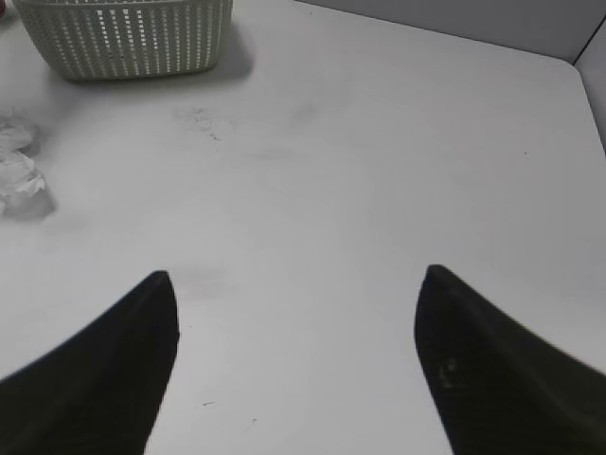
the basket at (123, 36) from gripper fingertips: 407 millimeters
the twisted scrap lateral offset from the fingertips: left 220 millimeters
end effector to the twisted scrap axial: 258 millimeters
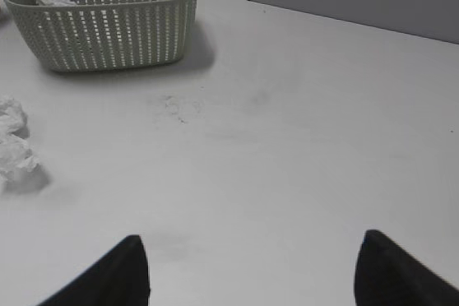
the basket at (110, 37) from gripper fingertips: 409 millimeters
